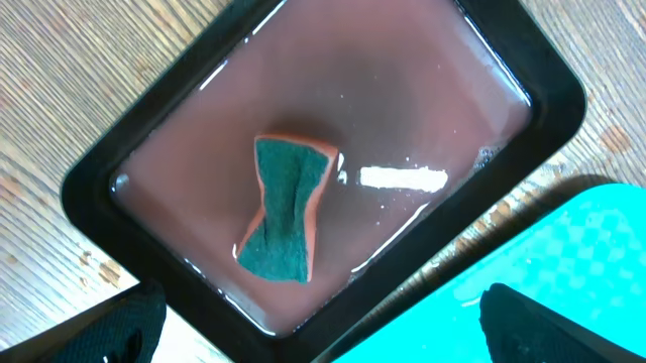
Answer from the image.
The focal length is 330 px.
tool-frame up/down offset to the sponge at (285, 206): down 3.1 cm
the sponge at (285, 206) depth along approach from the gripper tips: 10.7 cm
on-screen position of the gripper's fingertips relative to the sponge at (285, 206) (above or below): below
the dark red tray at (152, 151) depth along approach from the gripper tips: 13.5 cm
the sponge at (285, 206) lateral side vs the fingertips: left
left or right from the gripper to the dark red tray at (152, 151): left
